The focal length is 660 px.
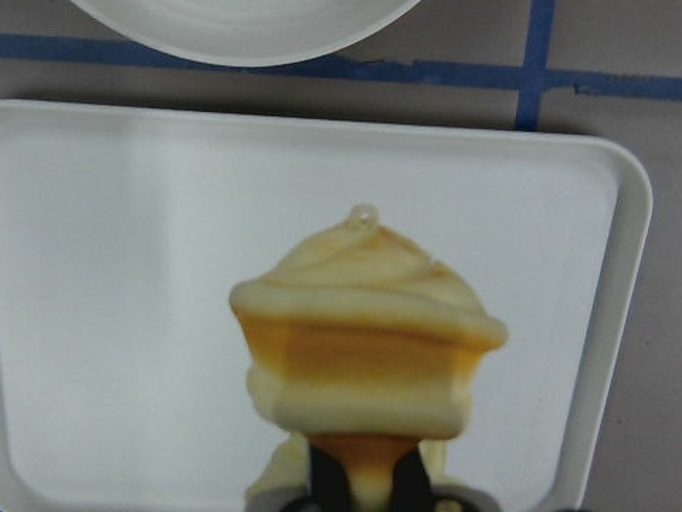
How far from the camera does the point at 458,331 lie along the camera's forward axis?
0.458ft

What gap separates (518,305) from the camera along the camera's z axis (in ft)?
1.04

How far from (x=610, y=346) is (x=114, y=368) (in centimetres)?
23.9

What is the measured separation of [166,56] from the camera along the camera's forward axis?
0.27 meters

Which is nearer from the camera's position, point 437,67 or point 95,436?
point 437,67

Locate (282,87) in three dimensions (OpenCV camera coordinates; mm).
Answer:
(-25, -72, 276)

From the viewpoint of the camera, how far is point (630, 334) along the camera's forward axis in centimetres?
32.9

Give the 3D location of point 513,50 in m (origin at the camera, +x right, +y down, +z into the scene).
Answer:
(0.072, -0.086, 0.276)

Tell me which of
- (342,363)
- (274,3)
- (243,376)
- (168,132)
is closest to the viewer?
(342,363)

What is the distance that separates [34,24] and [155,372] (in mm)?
167

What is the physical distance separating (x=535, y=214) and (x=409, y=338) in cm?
18.3

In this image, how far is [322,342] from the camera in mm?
136

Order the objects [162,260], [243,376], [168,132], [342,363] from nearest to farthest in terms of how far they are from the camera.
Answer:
[342,363], [168,132], [162,260], [243,376]

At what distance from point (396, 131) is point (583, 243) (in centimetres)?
10.5

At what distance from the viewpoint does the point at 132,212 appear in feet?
0.96

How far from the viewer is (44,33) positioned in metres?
0.26

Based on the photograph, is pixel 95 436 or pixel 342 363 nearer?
pixel 342 363

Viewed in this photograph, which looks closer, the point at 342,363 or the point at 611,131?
the point at 342,363

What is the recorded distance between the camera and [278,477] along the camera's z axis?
16.0 cm

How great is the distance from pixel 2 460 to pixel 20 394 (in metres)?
0.04

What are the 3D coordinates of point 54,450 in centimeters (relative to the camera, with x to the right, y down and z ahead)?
(-14.6, 9.9, 33.6)

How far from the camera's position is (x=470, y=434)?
1.130 feet

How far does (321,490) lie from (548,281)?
21.6cm
